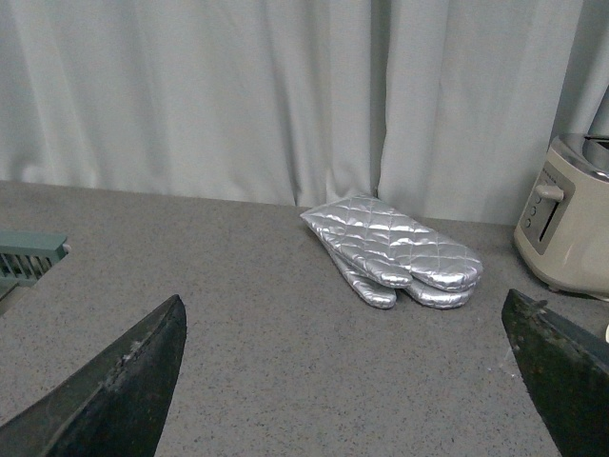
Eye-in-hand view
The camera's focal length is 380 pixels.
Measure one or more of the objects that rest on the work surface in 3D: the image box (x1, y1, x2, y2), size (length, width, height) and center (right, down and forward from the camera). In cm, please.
- silver quilted oven mitt: [323, 243, 397, 309]; [13.1, 3.1, 2.0]; [6.8, 7.4, 53.0] cm

